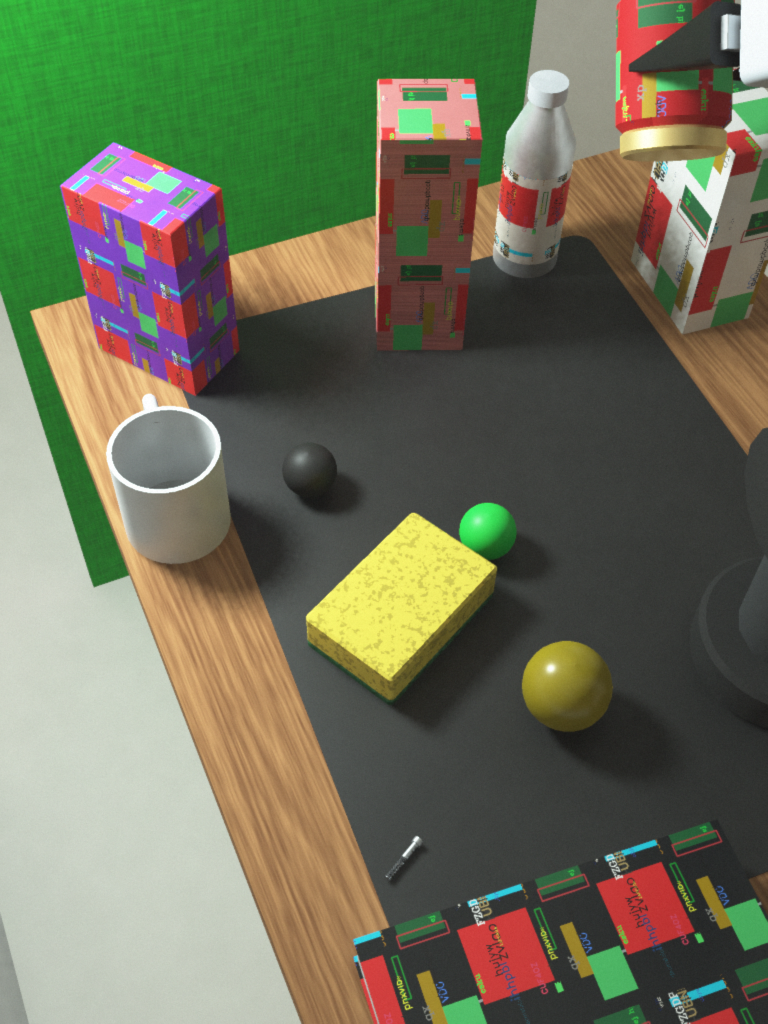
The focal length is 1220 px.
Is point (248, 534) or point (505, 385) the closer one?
point (248, 534)

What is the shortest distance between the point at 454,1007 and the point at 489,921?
0.05 m

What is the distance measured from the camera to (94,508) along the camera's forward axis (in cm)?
160.2

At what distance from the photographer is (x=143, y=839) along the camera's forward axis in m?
1.51

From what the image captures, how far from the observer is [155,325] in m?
0.91

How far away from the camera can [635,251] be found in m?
1.05

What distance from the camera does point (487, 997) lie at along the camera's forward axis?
65.4cm

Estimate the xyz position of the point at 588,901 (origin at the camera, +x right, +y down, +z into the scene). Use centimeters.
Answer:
(11.5, 21.9, 68.7)

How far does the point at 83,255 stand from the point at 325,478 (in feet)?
0.81

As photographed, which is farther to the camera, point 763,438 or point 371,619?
point 371,619

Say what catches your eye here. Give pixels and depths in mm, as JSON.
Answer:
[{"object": "bolt", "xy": [404, 857], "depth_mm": 728}, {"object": "ball", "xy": [567, 686], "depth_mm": 745}]

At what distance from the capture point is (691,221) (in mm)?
944

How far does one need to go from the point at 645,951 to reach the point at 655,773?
0.419ft

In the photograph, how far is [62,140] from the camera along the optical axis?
117.7 cm

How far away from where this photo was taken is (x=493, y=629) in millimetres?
831

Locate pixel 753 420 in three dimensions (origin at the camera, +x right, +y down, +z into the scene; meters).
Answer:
(0.288, -0.071, 0.950)

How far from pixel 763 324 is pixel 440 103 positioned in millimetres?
346

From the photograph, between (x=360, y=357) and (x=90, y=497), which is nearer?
(x=360, y=357)
